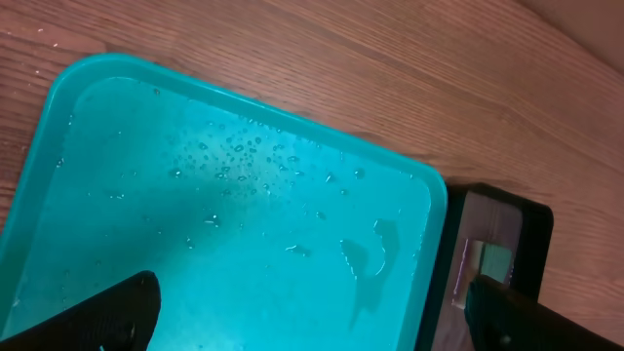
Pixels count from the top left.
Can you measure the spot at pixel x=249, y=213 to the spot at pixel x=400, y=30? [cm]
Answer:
approx. 27 cm
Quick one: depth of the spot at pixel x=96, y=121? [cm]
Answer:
approx. 25 cm
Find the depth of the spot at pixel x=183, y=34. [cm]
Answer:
approx. 28 cm
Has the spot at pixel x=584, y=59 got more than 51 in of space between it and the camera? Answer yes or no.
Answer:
no
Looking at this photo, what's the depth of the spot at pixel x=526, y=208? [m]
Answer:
approx. 0.45 m
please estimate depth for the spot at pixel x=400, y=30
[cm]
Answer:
approx. 37 cm
